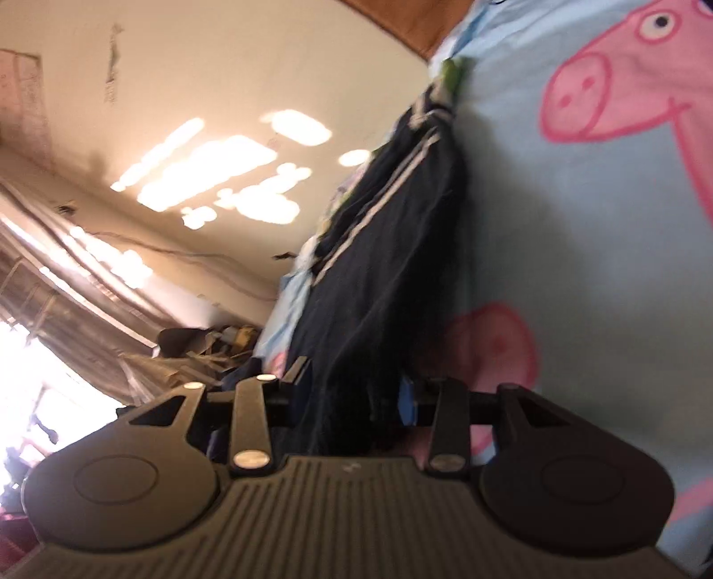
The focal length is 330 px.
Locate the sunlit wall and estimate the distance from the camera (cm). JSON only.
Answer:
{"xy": [223, 89], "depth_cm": 58.3}

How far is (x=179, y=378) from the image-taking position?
0.946 metres

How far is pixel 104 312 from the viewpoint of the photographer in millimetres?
1285

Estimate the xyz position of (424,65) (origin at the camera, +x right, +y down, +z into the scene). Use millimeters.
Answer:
(136, -394, 482)

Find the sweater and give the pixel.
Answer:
[392, 250]

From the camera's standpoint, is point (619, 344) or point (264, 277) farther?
point (264, 277)

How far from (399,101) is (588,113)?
0.488m

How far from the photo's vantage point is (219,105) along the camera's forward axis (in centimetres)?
61.8

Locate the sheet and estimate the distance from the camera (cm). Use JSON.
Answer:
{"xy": [579, 223], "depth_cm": 13.0}

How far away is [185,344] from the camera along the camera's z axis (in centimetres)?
110.3

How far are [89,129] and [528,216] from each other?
3.649ft

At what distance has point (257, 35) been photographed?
47.5 cm

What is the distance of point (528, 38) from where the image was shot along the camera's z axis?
220mm

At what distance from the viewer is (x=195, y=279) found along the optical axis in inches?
42.36

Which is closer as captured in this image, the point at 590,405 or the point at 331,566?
the point at 331,566

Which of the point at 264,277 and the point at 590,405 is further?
the point at 264,277

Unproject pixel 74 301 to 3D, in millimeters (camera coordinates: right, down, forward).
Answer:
(-1614, 87, 1466)

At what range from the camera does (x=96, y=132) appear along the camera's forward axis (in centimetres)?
69.3

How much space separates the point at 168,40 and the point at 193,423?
770 mm

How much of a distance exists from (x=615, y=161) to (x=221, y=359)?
1133 mm
